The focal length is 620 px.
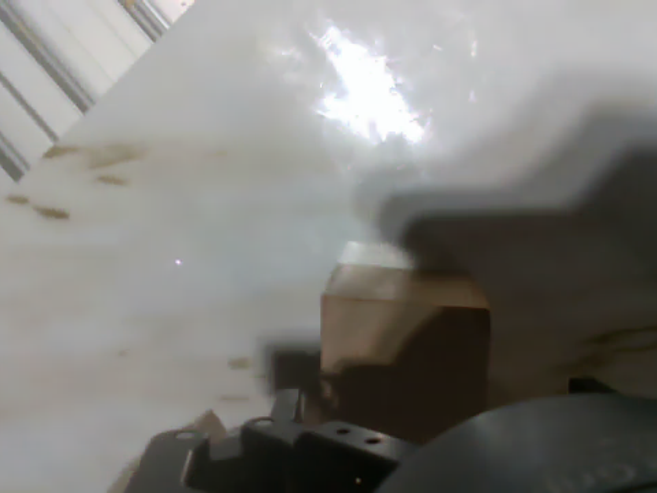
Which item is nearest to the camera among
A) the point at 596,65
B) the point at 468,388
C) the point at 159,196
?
the point at 468,388

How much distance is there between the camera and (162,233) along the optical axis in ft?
0.91

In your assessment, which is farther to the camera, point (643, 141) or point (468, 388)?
point (643, 141)

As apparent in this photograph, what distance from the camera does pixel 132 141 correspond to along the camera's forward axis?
0.27 m

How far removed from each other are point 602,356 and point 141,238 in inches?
8.18

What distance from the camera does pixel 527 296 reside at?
0.27m

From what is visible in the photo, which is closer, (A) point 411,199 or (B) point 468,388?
(B) point 468,388

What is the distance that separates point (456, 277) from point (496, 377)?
1.96 inches

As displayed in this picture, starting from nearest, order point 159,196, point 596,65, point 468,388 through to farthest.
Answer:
point 468,388
point 596,65
point 159,196

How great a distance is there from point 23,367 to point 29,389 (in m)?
0.01

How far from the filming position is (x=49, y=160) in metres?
0.28

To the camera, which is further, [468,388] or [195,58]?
[195,58]

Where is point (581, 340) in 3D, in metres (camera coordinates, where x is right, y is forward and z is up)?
(0.108, 0.266, -0.040)

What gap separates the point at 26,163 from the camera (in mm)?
278

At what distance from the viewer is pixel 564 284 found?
0.26 meters

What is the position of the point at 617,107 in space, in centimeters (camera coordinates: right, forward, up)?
(11.7, 25.2, 5.6)

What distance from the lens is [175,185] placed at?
0.896 feet

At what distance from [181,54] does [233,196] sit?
0.210 ft

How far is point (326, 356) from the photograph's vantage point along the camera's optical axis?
0.703 ft

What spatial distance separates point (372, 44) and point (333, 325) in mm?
121

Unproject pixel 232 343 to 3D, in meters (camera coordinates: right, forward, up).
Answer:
(-0.044, 0.281, -0.044)

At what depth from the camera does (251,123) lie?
0.874 feet

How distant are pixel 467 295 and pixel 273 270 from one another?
0.292 ft
